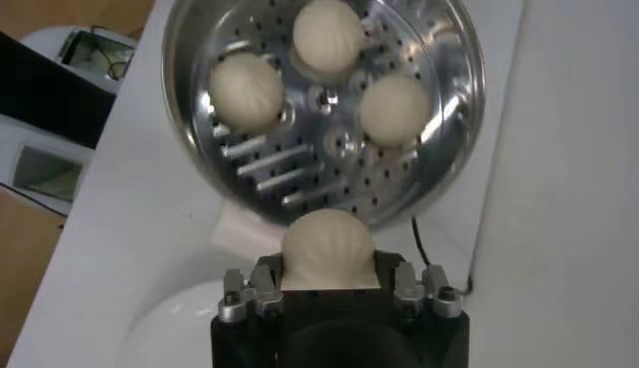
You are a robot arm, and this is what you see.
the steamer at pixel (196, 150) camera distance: 10.8 in.
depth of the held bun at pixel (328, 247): 9.1 in.
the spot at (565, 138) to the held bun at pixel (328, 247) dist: 22.0 in.
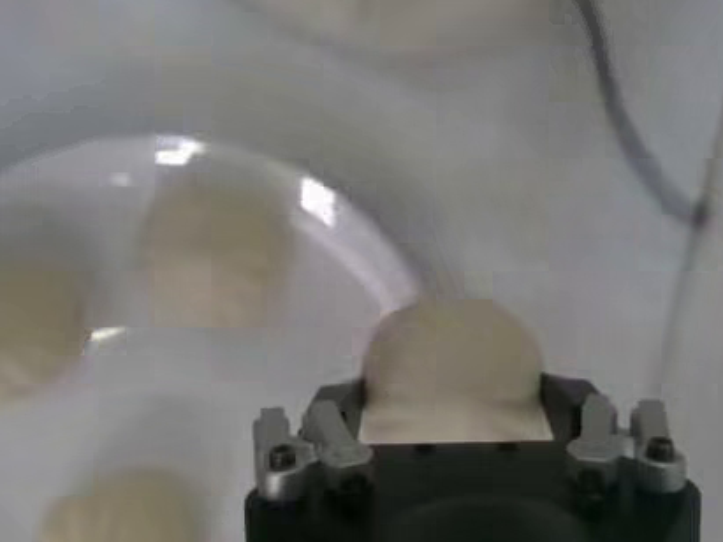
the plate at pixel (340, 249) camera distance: 14.2 in.
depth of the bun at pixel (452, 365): 9.0 in.
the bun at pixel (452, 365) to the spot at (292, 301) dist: 6.2 in.
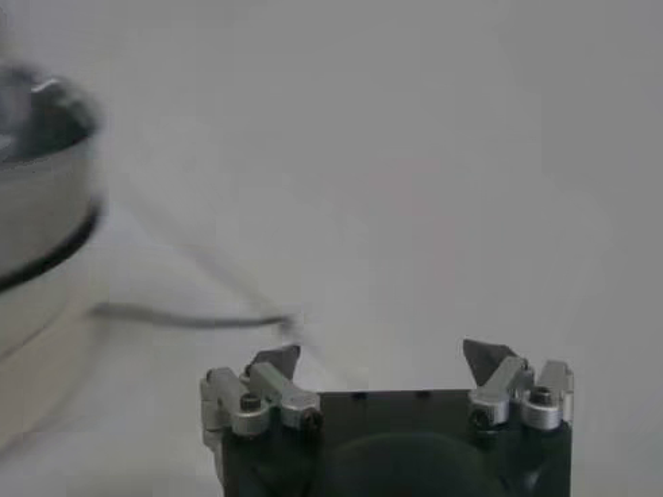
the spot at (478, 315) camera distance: 14.9 in.
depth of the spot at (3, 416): 14.4 in.
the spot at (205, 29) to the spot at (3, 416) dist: 15.7 in.
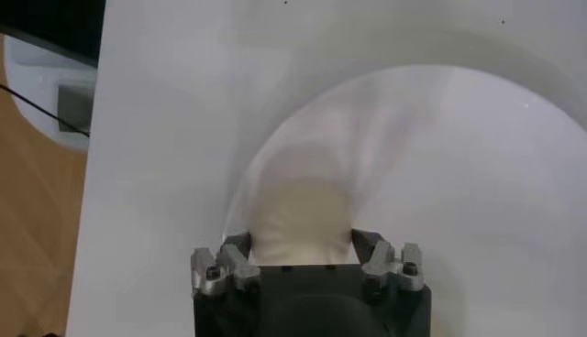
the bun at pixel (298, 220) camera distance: 9.8 in.
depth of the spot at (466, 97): 9.3 in.
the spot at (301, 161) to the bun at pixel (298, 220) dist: 1.9 in.
